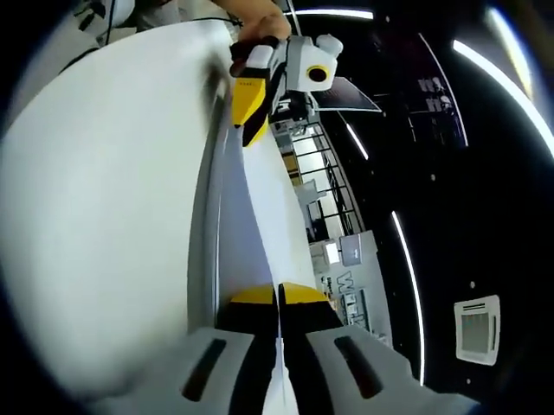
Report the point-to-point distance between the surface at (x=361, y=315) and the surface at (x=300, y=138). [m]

The distance is about 6.04 m.

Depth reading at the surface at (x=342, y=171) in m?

5.49 m from the camera.

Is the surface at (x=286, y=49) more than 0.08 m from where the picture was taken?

Yes

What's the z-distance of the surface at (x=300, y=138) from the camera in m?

That's 6.18 m.

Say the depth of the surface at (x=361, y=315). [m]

That's 3.99 m.

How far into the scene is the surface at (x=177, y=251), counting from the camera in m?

I'd say 0.08 m.

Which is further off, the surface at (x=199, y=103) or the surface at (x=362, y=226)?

The surface at (x=362, y=226) is farther.

